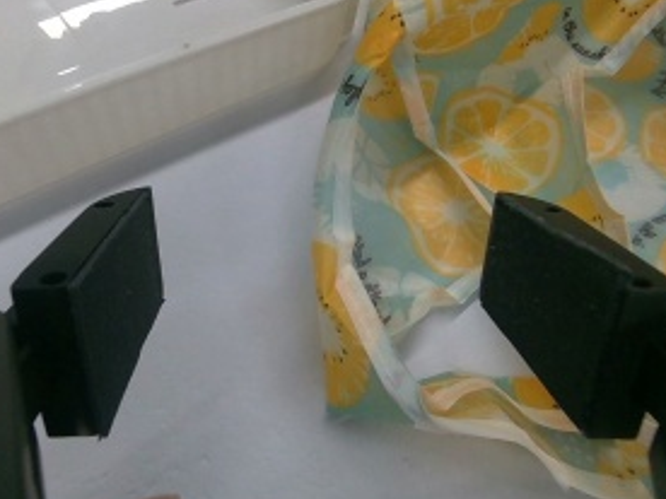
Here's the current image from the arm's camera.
The Euclidean distance from the surface at 254,215 to the surface at 141,169 measures 0.046 metres.
distance from the surface at 179,483 to the surface at 423,278 is roughly 0.097 metres
The distance of the surface at 18,10 from the surface at 474,259 is about 0.221 metres.
Behind the surface at 179,483, at a greater camera distance, sits the surface at 423,278, by 0.039 metres.
From where the picture was taken, the surface at 18,10 is about 0.218 metres away.
